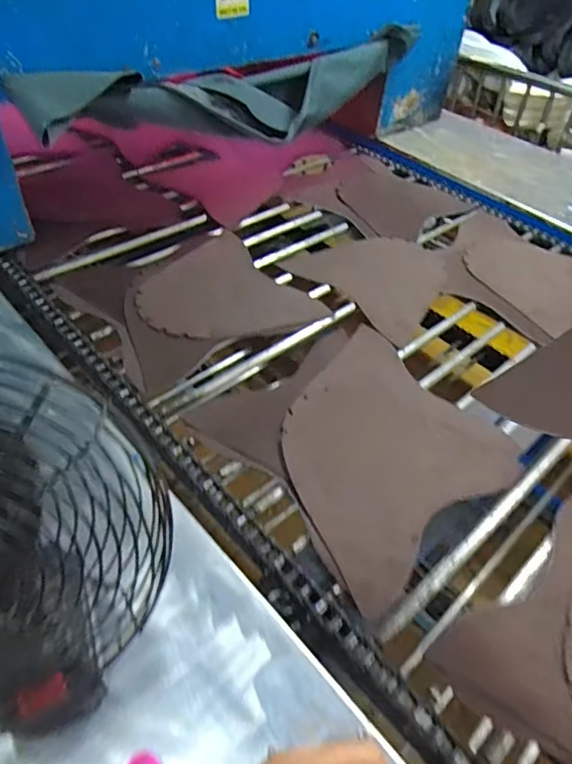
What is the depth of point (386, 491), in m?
0.60
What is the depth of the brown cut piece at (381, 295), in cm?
85.4
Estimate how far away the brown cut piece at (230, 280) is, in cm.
78.9
